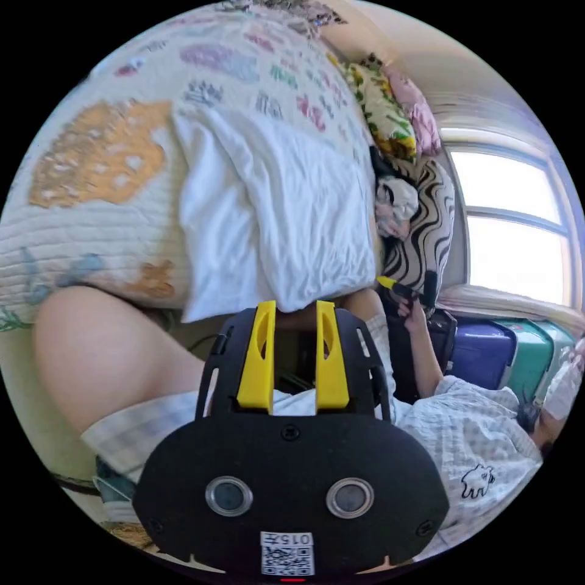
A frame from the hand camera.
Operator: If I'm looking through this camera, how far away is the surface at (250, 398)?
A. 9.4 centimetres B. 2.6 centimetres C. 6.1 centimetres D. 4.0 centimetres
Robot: C. 6.1 centimetres
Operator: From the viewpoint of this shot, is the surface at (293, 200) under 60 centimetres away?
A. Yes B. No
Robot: A. Yes
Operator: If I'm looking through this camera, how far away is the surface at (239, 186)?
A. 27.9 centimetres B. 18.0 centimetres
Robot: B. 18.0 centimetres
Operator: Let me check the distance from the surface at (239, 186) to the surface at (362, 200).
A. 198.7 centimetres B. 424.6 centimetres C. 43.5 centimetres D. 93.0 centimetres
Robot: C. 43.5 centimetres
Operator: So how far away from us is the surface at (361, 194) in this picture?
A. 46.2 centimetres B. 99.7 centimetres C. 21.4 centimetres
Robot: A. 46.2 centimetres
